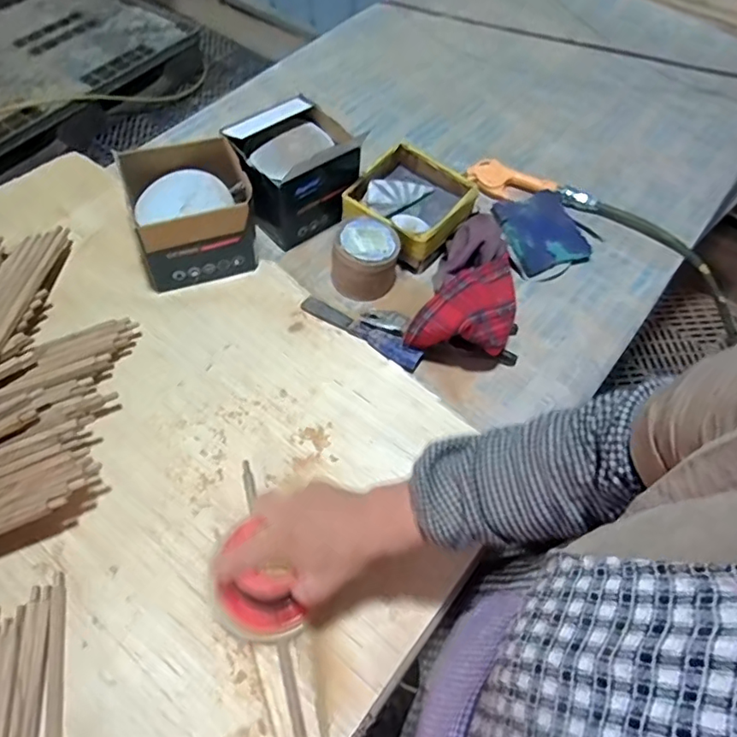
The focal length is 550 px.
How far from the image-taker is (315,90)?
0.910 metres

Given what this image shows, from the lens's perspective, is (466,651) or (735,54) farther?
(735,54)

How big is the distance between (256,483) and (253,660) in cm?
16.4

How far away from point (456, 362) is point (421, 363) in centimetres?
4.3

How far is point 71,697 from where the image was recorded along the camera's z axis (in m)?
0.464

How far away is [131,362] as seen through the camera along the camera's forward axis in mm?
634

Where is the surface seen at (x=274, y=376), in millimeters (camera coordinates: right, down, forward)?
(-110, 9, 636)

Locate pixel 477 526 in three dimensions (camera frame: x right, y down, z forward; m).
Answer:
(0.078, 0.113, 0.391)

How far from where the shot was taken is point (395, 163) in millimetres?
767

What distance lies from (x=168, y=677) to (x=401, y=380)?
37.2 cm

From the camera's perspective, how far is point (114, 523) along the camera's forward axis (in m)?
0.545

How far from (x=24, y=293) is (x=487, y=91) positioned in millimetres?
751

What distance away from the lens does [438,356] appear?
2.162 feet

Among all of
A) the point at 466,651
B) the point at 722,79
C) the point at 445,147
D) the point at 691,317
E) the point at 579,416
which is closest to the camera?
the point at 579,416

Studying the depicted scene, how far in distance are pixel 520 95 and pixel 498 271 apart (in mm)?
406

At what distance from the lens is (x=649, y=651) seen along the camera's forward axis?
19.8 cm

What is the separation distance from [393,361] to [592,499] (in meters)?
0.329

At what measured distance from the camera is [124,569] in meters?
0.524

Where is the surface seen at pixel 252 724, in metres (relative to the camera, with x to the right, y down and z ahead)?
(-0.098, 0.302, 0.464)

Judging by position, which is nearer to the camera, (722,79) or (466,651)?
(466,651)

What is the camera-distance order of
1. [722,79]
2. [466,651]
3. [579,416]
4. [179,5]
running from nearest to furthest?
[579,416]
[466,651]
[722,79]
[179,5]

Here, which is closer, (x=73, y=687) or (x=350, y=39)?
(x=73, y=687)

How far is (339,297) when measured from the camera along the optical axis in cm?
70.2
